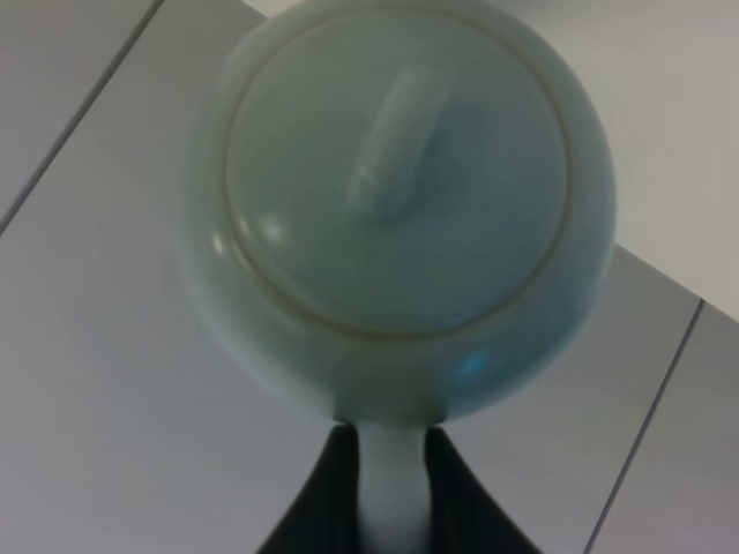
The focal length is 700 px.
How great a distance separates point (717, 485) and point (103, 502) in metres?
0.318

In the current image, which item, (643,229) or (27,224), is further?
(27,224)

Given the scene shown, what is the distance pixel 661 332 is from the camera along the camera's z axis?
357 millimetres

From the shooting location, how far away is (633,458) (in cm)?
35.8

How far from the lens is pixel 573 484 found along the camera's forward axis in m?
0.353

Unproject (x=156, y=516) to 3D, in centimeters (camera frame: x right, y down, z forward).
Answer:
(-11.6, 12.4, 37.5)

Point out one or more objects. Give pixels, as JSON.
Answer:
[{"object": "blue porcelain teapot", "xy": [398, 196]}]

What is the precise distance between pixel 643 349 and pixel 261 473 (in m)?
0.212

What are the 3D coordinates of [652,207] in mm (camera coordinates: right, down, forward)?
(112, -30, 284)

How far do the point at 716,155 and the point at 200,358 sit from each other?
0.273m

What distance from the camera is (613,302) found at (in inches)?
14.10

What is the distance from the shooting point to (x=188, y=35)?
1.314 feet

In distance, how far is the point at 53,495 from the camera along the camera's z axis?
1.223 feet

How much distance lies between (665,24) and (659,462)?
0.234m

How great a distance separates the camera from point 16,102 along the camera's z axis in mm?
407

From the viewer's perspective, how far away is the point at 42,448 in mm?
375

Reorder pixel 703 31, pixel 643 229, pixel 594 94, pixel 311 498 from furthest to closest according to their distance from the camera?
pixel 643 229 > pixel 594 94 > pixel 703 31 > pixel 311 498

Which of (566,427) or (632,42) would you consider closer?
(632,42)
